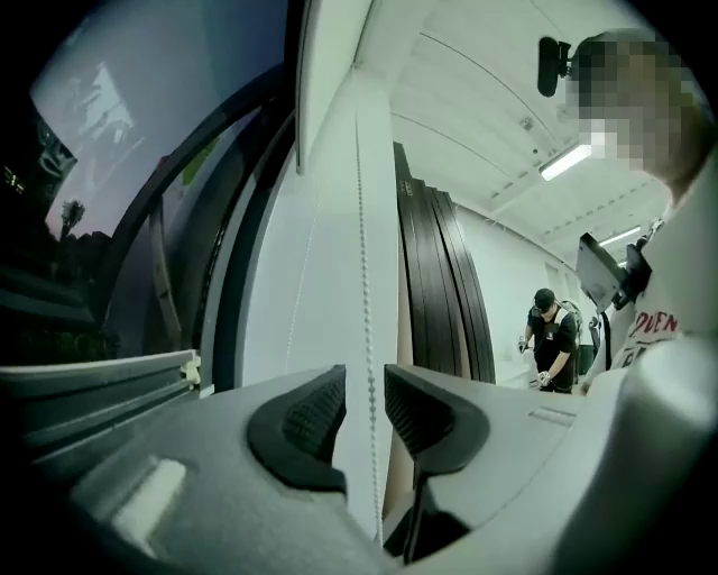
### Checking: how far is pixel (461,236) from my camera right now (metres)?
0.614 metres.

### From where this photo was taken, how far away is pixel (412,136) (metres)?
1.263 metres.

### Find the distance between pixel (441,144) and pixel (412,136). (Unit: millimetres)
307 millimetres.

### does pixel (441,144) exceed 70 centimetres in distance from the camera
Yes.

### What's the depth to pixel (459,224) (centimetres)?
62.9 centimetres.

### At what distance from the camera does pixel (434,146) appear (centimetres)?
132.6 centimetres.

